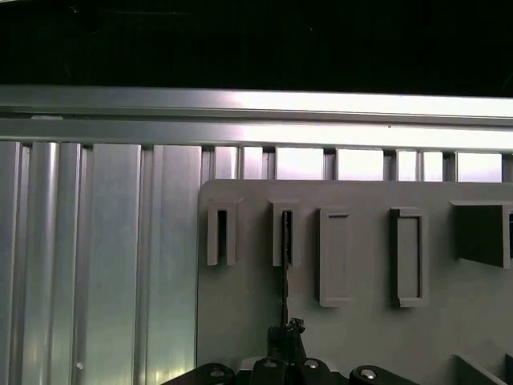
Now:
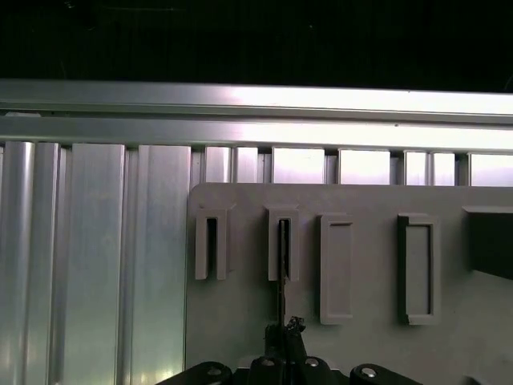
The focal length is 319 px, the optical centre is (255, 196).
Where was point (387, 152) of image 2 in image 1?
[381, 151]
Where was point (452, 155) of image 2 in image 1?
[440, 153]
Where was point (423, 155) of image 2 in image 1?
[414, 153]
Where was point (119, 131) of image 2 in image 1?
[136, 132]
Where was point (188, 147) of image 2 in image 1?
[199, 147]
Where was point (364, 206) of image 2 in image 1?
[359, 200]
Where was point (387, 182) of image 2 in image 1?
[381, 178]
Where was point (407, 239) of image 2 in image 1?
[398, 229]
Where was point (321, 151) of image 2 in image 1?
[320, 150]
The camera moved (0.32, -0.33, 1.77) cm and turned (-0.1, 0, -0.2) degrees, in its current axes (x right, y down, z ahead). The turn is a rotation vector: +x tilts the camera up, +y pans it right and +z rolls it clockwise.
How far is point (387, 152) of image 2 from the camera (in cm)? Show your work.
In image 1: (381, 151)
Lens distortion: small
With the camera's turn undone = (381, 151) rotated by (0.1, 0, 0.2) degrees = (381, 151)
Shift in x = 381 - 387 = -6 px, too small to triangulate
Depth ≈ 18.9 cm
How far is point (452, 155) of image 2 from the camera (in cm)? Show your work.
In image 1: (440, 153)
Lens distortion: small
With the camera's turn undone = (440, 153) rotated by (0.1, 0, 0.2) degrees = (440, 153)
Shift in x = 440 - 452 = -12 px
Pixels from centre = 440 - 255 = 185 px
Depth = (focal length * move right - pixels from centre * move ahead) / shift = (319 * 0.32 - 185 * 1.77) / (-12) = (102.08 - 327.45) / (-12) = -225.37 / (-12) = 18.8 cm
